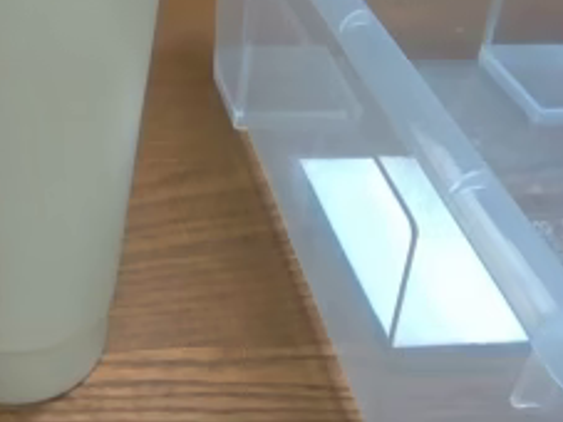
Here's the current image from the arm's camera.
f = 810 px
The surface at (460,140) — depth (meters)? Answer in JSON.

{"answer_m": 0.209}

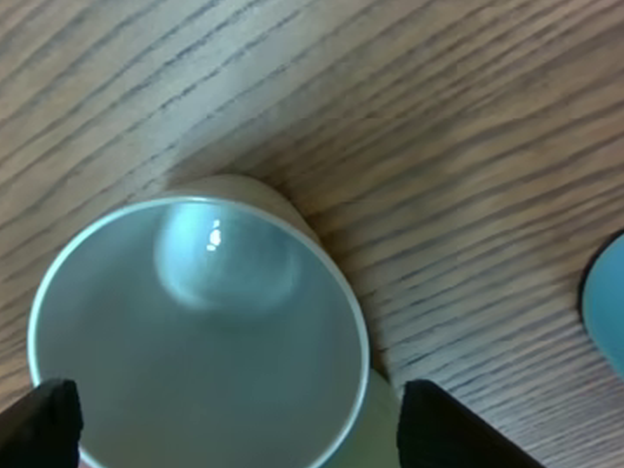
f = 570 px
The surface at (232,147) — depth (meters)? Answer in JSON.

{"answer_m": 0.195}

